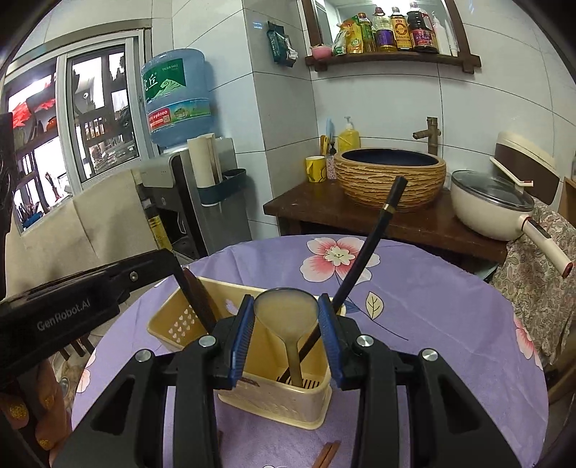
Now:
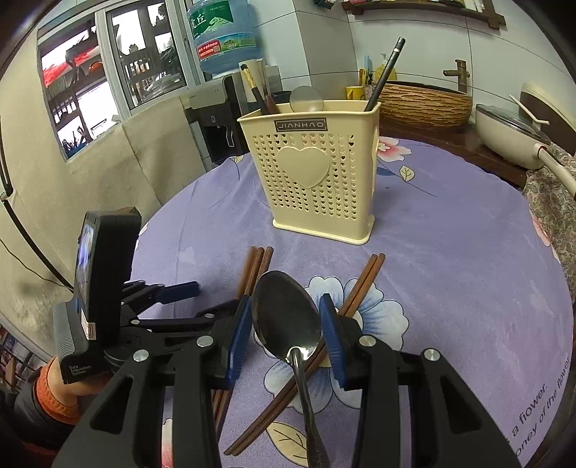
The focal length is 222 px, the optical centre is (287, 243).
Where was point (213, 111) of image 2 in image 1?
[163, 192]
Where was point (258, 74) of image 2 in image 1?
[206, 154]
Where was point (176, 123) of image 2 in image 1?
[129, 200]
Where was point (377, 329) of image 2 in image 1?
out of view
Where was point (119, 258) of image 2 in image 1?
moved
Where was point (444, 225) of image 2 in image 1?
hidden
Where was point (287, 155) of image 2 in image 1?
hidden
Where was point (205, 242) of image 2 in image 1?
hidden
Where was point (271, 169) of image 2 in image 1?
hidden
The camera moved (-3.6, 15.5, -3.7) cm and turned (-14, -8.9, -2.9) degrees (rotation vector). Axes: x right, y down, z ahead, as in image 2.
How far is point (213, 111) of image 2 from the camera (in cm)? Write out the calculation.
Same point in image 1: (163, 192)
Lens distortion: too large to triangulate
Depth: about 74.3 cm
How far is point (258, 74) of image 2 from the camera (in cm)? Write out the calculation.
Same point in image 1: (206, 154)
Lens distortion: too large to triangulate
Depth: about 58.8 cm
